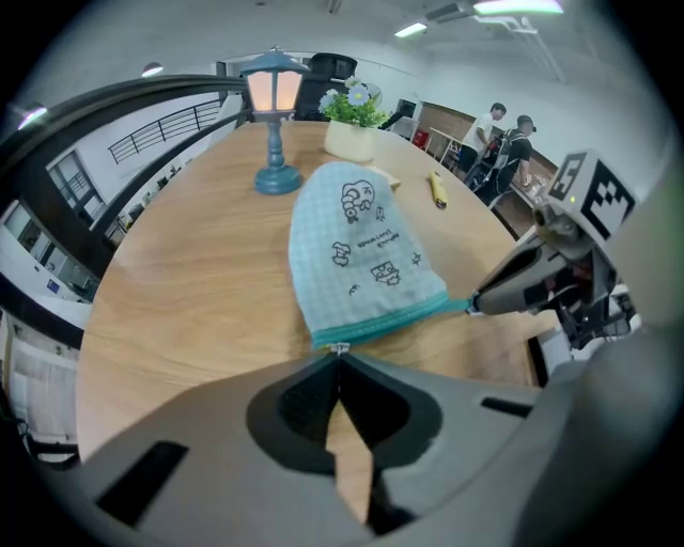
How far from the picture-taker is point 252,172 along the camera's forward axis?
0.240m

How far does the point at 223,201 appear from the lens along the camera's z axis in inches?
7.42

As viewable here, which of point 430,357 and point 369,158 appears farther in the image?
point 369,158

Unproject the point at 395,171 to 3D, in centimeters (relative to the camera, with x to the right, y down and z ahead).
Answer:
(12.6, -23.6, 32.3)

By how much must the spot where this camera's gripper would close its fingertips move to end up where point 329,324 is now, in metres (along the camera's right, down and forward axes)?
(-0.017, -0.013, 0.015)

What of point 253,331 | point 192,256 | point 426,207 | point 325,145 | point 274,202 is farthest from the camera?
point 325,145

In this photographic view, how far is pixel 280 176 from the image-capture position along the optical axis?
0.200 meters

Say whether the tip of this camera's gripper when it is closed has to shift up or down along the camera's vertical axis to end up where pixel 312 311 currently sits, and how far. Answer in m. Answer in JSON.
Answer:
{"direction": "up", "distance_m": 0.023}

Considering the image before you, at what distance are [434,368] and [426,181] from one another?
0.392m

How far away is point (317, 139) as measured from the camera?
0.394 m

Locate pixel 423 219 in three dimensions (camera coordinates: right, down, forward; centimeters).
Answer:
(12.9, -8.5, 22.8)

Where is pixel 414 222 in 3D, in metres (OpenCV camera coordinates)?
(0.107, -0.075, 0.217)

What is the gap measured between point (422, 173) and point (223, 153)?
0.510m

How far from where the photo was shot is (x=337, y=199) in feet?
0.472

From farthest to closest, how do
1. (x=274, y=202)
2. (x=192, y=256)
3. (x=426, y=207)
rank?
(x=426, y=207) > (x=274, y=202) > (x=192, y=256)

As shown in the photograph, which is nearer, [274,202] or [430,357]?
[430,357]

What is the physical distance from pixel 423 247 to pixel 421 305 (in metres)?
0.091

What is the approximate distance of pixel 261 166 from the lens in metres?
0.256

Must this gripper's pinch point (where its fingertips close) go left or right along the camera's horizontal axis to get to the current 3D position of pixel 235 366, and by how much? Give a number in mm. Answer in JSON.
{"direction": "left", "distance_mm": 84}

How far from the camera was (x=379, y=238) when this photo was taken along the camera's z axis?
0.162 m

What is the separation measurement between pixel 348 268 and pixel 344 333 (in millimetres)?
58

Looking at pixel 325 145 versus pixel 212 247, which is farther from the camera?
pixel 325 145

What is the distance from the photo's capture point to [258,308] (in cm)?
12.1

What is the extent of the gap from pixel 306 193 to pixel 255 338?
0.132 meters

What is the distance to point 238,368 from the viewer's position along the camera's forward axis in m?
0.095

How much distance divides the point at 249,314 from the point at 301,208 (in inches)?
4.14

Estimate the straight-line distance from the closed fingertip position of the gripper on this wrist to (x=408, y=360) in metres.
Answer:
0.051
